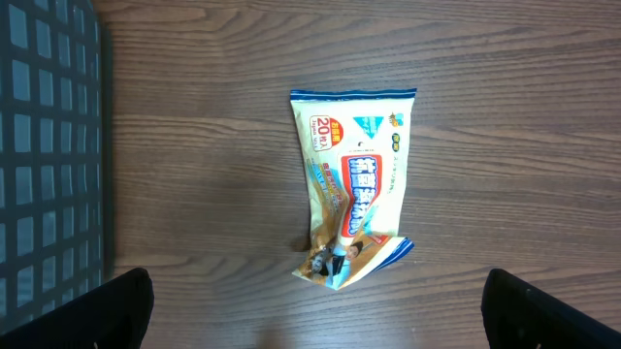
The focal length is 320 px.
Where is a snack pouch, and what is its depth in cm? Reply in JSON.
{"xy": [352, 122], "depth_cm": 32.8}
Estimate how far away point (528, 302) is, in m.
0.072
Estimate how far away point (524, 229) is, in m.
0.373
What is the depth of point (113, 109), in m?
0.355
